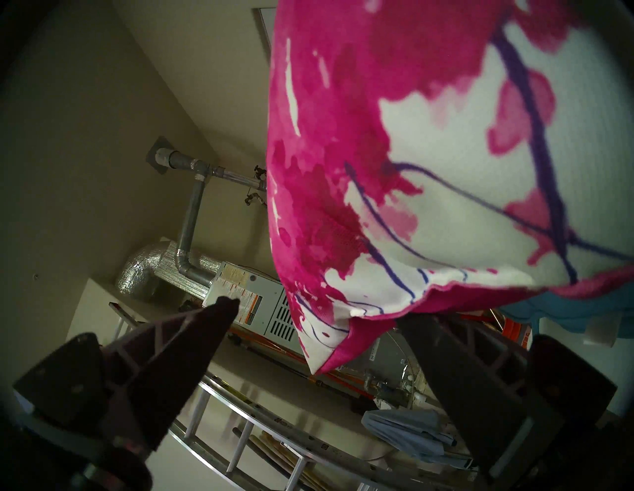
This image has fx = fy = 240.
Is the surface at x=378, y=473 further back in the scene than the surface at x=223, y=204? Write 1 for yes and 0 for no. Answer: 0
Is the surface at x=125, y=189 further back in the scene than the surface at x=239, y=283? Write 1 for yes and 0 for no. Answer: 1
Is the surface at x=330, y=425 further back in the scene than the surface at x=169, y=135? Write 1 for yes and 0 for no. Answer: 0
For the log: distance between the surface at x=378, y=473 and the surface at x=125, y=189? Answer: approximately 257 centimeters
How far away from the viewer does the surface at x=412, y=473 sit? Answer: approximately 101 centimeters
